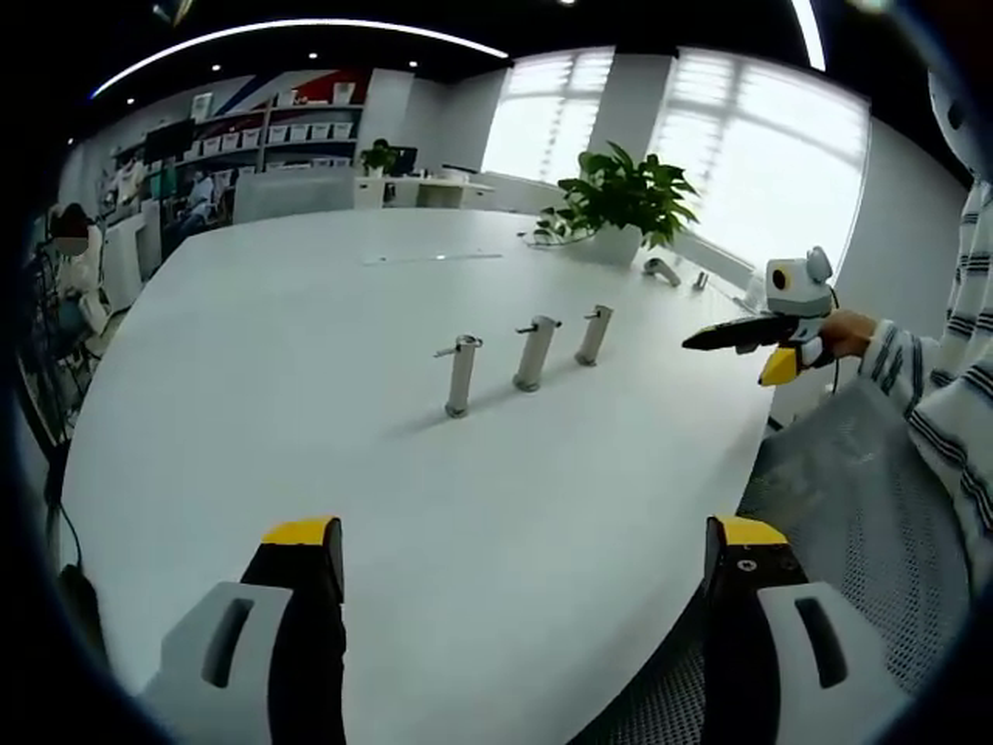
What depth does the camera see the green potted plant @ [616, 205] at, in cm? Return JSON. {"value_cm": 77.4}
